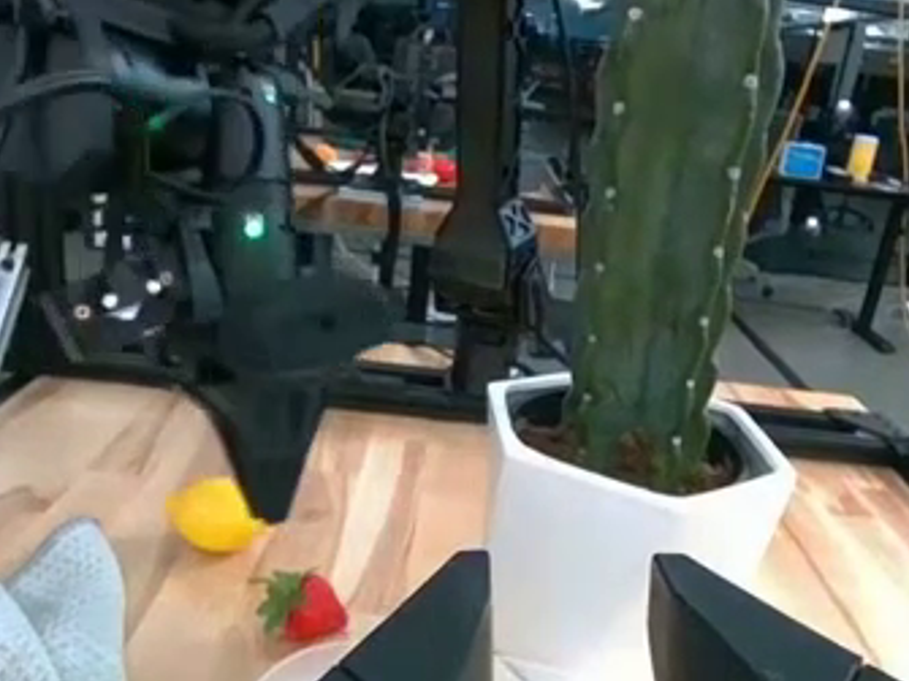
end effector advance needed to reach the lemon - 35.5 cm
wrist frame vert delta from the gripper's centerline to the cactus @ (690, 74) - 6.8 cm up
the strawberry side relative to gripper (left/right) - left
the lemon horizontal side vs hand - left
